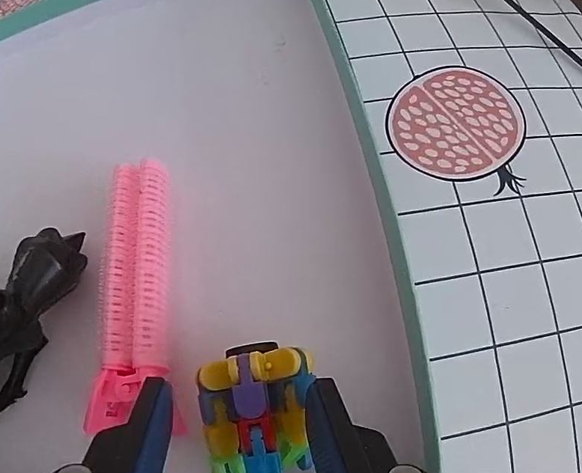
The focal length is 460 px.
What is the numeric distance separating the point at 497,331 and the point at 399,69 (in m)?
0.127

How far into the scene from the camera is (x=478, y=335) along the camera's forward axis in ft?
0.517

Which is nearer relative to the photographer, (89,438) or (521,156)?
(89,438)

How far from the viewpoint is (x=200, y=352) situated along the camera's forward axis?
0.163 metres

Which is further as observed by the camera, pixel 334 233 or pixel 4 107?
pixel 4 107

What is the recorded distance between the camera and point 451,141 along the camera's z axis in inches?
7.49

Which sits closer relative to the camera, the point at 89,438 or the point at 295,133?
the point at 89,438

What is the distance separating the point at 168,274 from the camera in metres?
0.176

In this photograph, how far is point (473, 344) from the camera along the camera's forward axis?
157 millimetres

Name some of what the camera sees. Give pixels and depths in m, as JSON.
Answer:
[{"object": "pink hair clip", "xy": [137, 281], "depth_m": 0.151}, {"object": "colourful block toy", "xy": [256, 416], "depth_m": 0.114}]

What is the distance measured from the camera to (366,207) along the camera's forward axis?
0.586 ft

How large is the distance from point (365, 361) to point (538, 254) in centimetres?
8.3

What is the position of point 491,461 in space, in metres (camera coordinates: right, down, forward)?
(0.074, 0.077, 0.139)

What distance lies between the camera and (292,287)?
0.169 m

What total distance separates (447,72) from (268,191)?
4.23 inches

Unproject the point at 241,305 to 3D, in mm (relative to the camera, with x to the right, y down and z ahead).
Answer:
(-18, 26, 169)

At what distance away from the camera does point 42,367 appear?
16.5 cm

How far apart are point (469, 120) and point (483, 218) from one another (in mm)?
49
